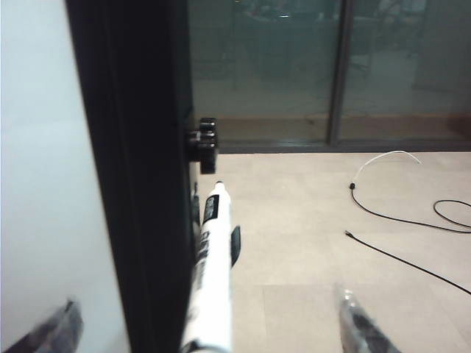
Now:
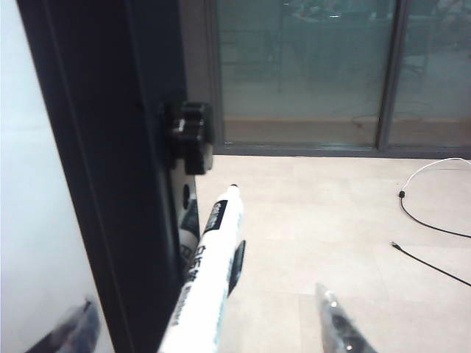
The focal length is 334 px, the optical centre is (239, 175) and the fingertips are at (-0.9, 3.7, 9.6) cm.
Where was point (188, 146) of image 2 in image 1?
[205, 152]
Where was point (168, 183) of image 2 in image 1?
[187, 181]
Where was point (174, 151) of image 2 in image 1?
[191, 156]
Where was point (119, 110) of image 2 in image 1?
[157, 126]
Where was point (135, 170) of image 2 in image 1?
[165, 172]
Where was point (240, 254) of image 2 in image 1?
[236, 237]
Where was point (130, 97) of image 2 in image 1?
[167, 117]
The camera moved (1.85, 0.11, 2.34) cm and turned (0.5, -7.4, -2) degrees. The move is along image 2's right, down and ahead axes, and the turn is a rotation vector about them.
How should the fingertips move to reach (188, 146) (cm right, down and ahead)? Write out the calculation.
In image 1: (205, 152)
Lens distortion: small
Corrected for the turn = (205, 152) rotated by (-0.5, 7.4, 2) degrees = (249, 155)
Disparity in x = 249 - 188 = 61 px
Pixels from centre = 249 - 239 = 10 px
Depth = (focal length * move right - pixels from centre * move ahead) / disparity = (334 * 1.85 - 10 * 2.34) / 61 = (617.9 - 23.4) / 61 = 594.5 / 61 = 9.7 cm
Right of the camera = (x - centre x) * depth / focal length = (188 - 239) * 9.7 / 334 = -1.5 cm
Down from the camera = (y - centre y) * depth / focal length = (146 - 175) * 9.7 / 334 = -0.8 cm
Offset = (right, down, depth) - fingertips = (-1.5, -0.8, 9.7) - (-0.9, 3.7, 9.6) = (-0.6, -4.5, 0.1) cm
If I closed now, would that point be between the fingertips? no
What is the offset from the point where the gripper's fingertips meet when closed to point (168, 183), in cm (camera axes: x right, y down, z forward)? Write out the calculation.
In image 1: (187, 181)
Lens distortion: small
Corrected for the turn = (187, 181) rotated by (-0.5, 7.4, 2) degrees = (230, 183)
Disparity in x = 230 - 168 = 62 px
Pixels from centre = 230 - 239 = -9 px
Depth = (focal length * move right - pixels from centre * move ahead) / disparity = (334 * 1.85 - (-9) * 2.34) / 62 = (617.9 - (-21.06)) / 62 = 638.96 / 62 = 10.3 cm
Right of the camera = (x - centre x) * depth / focal length = (168 - 239) * 10.3 / 334 = -2.2 cm
Down from the camera = (y - centre y) * depth / focal length = (183 - 175) * 10.3 / 334 = 0.2 cm
Offset = (right, down, depth) - fingertips = (-2.2, 0.2, 10.3) - (-0.9, 3.7, 9.6) = (-1.3, -3.5, 0.7) cm
If I closed now, would that point be between the fingertips? no
